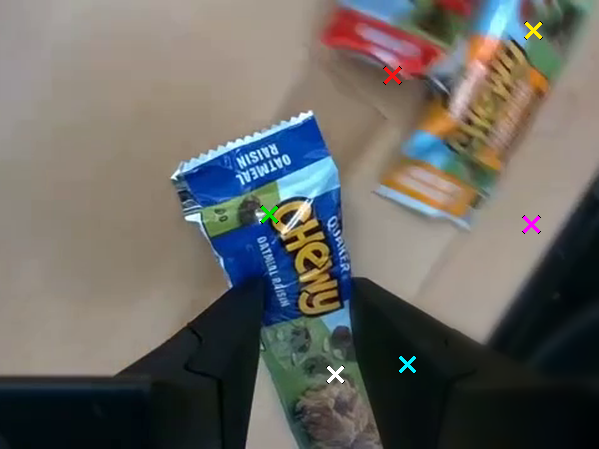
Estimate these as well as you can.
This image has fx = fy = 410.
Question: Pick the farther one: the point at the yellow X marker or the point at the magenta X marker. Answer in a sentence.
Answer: I think the point at the magenta X marker.

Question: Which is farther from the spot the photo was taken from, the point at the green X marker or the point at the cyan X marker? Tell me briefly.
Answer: The point at the green X marker.

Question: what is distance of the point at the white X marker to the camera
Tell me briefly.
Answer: 112 millimeters from the camera.

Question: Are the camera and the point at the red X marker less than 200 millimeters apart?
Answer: Yes.

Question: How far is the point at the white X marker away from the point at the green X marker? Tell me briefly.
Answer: About 50 millimeters, straight-line.

